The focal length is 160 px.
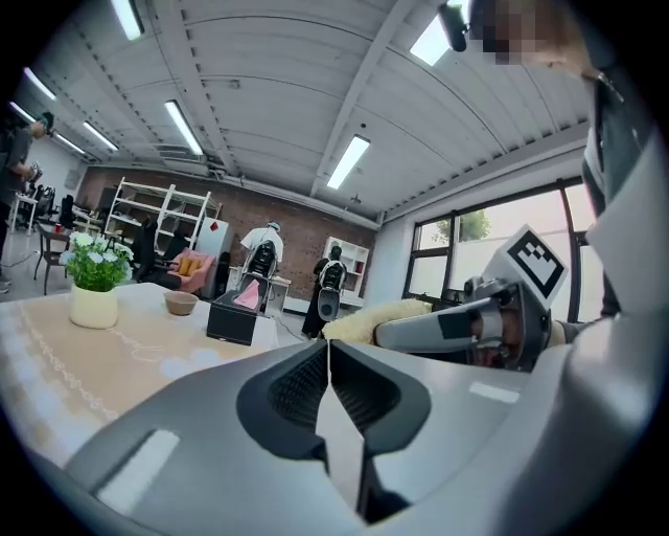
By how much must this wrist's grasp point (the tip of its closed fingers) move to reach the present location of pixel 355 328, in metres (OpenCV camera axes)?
(0.017, 0.006, 0.030)

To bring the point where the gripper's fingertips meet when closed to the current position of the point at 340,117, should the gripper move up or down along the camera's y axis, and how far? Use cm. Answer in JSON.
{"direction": "up", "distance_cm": 167.7}

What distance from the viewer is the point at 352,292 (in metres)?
3.79

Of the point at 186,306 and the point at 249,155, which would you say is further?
the point at 249,155

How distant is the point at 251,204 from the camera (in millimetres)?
3336

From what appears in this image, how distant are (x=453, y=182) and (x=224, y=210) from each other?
4521 mm

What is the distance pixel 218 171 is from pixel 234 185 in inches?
20.71

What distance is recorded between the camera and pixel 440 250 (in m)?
2.38

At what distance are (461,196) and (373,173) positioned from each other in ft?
4.78

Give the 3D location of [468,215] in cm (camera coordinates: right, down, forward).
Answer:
(226.3, -80.4, 200.1)

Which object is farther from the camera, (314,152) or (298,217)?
(298,217)

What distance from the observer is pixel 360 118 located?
4.798 ft

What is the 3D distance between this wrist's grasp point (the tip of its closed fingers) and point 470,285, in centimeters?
15.3

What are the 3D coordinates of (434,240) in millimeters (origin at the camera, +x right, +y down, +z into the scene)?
(1985, -462, 2640)

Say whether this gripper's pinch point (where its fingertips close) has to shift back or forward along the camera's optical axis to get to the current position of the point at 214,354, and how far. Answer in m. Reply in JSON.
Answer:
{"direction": "forward", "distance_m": 0.170}

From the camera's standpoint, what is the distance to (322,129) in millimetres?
1757

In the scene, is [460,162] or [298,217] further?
[298,217]

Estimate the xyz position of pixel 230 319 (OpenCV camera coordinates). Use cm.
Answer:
(-25.4, 14.2, 35.5)

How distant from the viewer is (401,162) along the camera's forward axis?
1995mm

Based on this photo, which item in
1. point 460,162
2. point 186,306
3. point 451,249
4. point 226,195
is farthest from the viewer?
point 226,195

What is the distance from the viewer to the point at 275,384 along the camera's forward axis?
2.87 inches

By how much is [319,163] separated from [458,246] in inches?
108.04

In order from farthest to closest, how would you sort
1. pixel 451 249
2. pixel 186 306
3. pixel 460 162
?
pixel 451 249 > pixel 460 162 > pixel 186 306

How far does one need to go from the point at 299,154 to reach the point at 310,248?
1995 mm

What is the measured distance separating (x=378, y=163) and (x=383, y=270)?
2167 millimetres

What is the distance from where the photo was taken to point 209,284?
252.3 cm

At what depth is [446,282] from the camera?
2111mm
